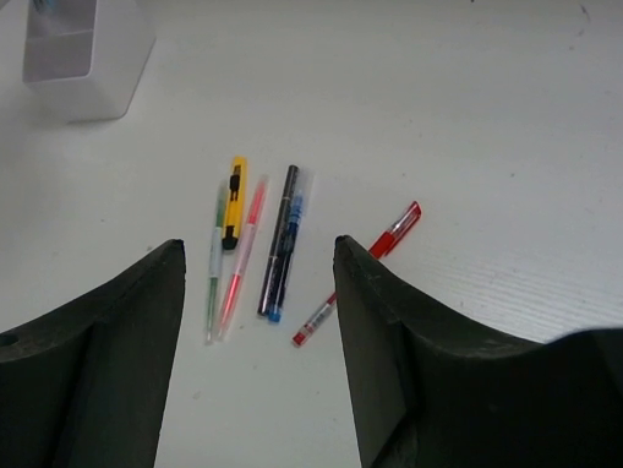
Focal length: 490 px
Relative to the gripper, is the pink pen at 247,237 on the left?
yep
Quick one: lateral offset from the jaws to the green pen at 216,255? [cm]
left 4.7 centimeters
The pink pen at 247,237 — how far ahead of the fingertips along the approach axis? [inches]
6.2 inches
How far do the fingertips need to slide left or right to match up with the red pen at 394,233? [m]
right 0.102 meters
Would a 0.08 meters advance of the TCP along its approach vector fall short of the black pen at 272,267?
yep
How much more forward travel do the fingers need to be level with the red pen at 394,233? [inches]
5.5 inches
